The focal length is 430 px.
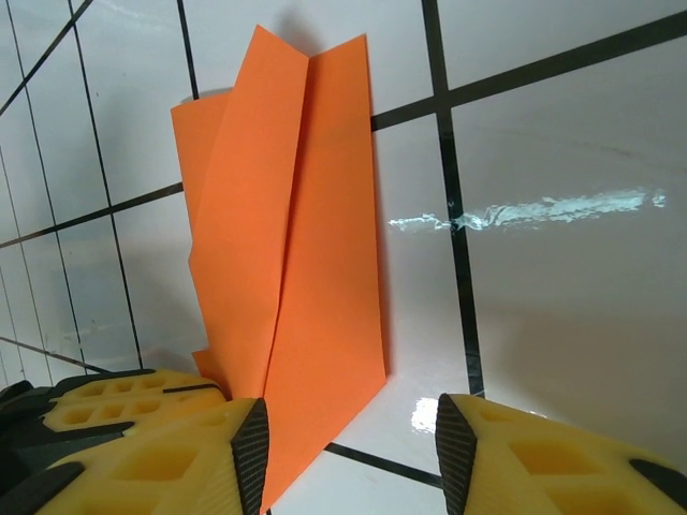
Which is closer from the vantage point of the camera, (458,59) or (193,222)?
(458,59)

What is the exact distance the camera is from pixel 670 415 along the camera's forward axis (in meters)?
0.08

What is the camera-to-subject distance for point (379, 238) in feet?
0.39

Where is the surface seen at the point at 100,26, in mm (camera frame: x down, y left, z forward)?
(-114, 117, 202)

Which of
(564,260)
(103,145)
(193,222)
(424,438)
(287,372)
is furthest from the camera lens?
(103,145)

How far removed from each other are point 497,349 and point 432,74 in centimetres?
6.7

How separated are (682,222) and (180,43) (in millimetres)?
170

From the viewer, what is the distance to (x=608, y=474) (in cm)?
5.9

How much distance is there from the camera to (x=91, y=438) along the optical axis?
14.4 cm

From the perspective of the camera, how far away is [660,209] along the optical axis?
76 millimetres

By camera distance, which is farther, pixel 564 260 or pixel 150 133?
pixel 150 133

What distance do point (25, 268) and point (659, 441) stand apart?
445 millimetres

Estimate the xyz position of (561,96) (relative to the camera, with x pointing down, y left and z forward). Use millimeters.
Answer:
(-33, -43, 83)

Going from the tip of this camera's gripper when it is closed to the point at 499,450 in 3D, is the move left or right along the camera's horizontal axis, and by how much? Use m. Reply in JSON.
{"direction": "right", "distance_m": 0.022}

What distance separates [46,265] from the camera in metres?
0.32

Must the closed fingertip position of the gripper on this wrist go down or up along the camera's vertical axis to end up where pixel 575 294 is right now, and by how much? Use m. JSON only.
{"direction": "up", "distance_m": 0.028}

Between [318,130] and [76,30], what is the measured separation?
0.19 metres

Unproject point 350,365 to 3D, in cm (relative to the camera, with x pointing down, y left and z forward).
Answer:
(3.2, -0.2, 13.2)

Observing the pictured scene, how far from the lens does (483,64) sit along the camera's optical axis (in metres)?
0.09

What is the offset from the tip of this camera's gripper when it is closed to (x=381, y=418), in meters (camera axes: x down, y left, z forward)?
(0.013, -0.010, 0.036)

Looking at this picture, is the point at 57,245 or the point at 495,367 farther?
the point at 57,245

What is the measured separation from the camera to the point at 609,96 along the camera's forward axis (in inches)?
3.09

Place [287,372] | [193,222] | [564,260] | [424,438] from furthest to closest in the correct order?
[193,222]
[287,372]
[424,438]
[564,260]

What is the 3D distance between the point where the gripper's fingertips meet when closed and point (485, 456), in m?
0.03

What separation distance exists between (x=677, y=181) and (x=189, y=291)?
0.575ft

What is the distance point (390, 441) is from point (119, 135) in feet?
0.62

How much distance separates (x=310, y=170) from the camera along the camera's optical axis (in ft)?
0.42
